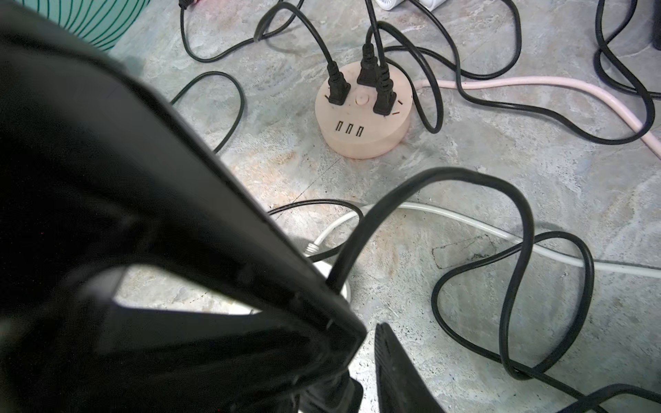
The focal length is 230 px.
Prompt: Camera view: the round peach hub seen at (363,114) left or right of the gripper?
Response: right

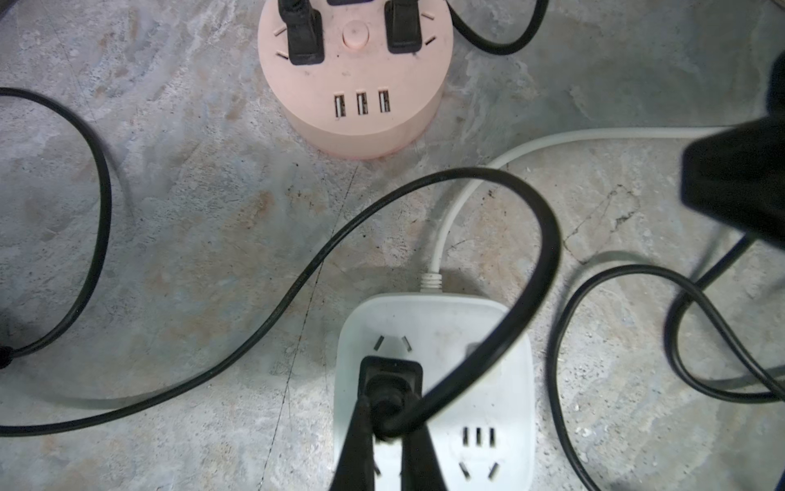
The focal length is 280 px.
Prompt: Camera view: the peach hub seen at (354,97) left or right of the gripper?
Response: left

